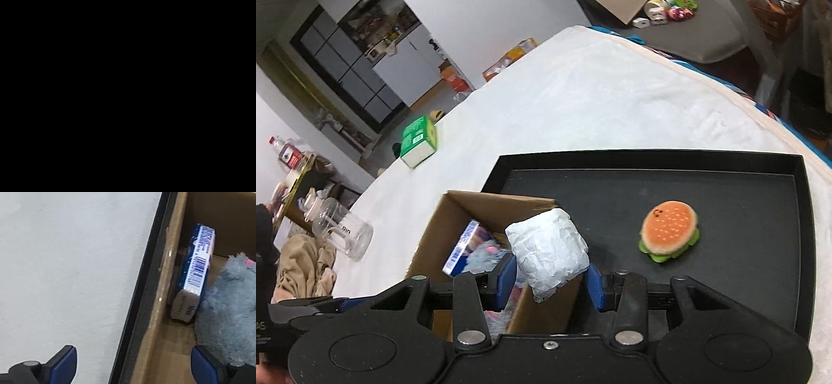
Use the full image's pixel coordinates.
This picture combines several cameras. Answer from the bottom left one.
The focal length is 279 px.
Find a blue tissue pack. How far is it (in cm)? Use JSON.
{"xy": [196, 262], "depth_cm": 21.4}
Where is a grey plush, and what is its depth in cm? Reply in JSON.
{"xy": [243, 311], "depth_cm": 18.8}
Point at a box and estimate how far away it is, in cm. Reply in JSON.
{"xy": [250, 210], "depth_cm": 21.3}
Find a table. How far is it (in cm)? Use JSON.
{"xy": [25, 221], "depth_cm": 33.4}
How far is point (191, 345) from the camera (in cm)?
23.7
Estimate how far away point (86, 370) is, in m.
0.243
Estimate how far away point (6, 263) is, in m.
0.304
